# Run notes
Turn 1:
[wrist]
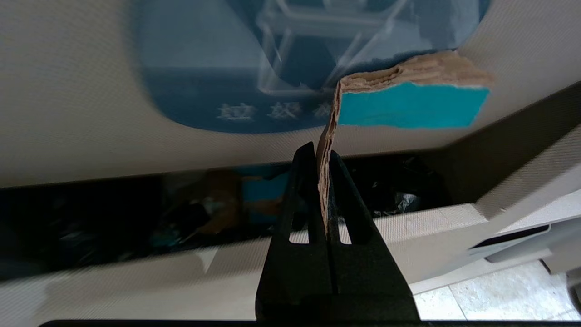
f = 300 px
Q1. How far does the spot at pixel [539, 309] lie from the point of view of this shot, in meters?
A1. 0.795

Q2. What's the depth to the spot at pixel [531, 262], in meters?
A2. 0.892

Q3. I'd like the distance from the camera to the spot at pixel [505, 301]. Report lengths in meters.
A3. 0.793

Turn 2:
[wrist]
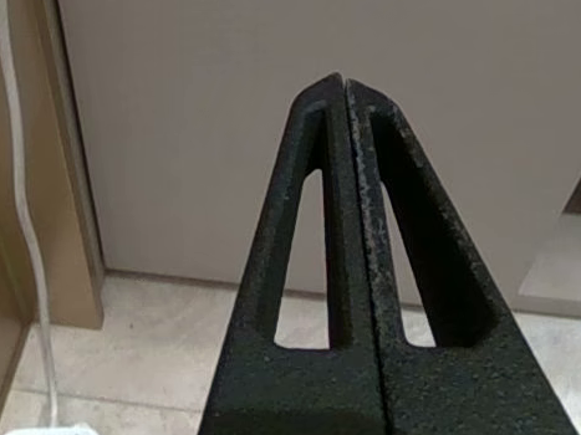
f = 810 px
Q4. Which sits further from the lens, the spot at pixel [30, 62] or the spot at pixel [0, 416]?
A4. spot at pixel [0, 416]

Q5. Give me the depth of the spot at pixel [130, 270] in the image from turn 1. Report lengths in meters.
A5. 0.144

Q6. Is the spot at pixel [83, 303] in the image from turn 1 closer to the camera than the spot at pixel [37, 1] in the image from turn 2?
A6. Yes.

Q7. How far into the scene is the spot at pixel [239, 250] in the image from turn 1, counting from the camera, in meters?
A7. 0.163

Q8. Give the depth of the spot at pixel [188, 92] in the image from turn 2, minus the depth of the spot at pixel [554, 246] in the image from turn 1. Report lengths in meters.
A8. -0.203

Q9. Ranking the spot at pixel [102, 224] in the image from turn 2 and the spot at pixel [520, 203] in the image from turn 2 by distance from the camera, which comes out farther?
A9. spot at pixel [102, 224] in the image from turn 2

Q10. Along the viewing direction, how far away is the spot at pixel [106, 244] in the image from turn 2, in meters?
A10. 0.842

